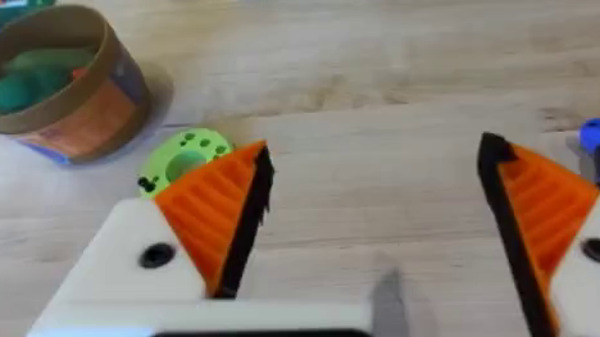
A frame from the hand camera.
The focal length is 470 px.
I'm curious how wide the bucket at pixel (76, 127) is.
Best guess: 16.0 centimeters.
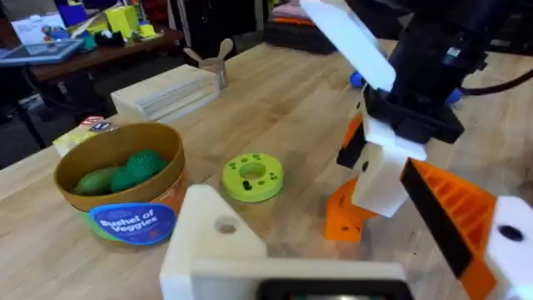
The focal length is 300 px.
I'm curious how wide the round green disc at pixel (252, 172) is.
Best guess: 8.4 centimeters.
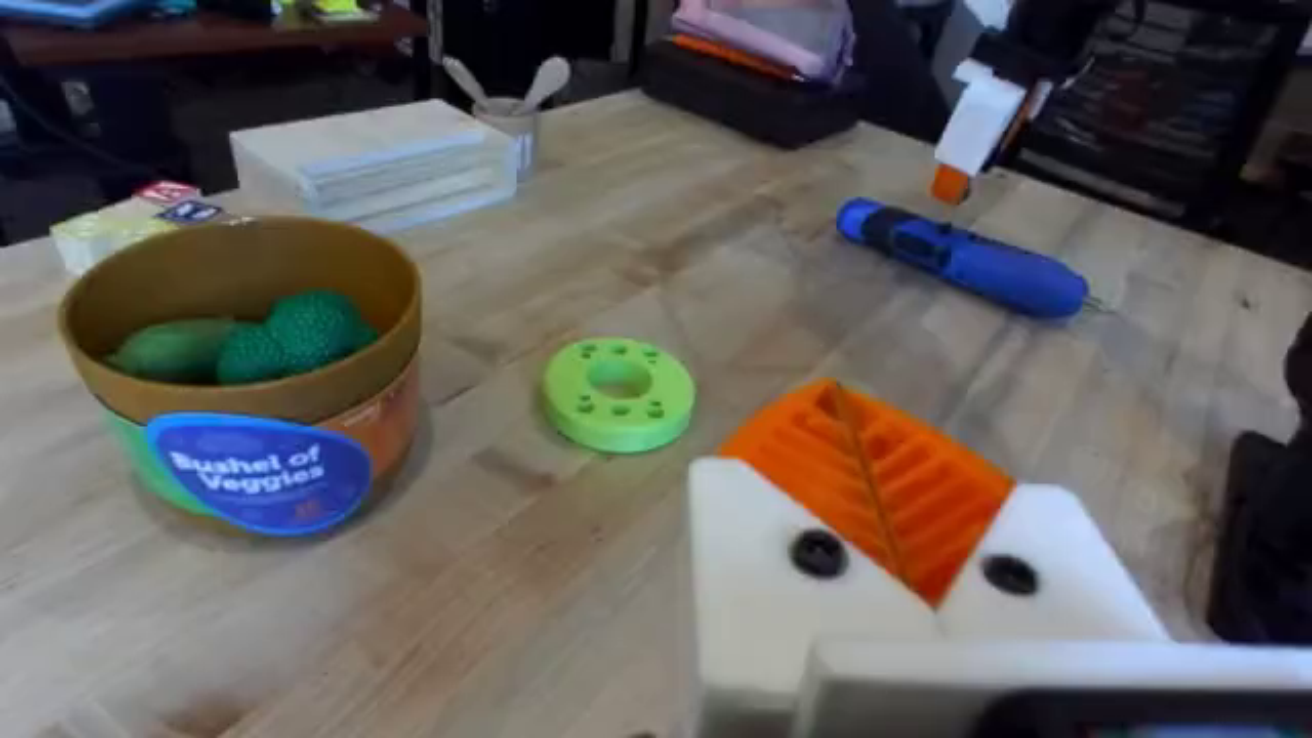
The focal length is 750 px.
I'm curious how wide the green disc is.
Best guess: 8.5 centimeters.
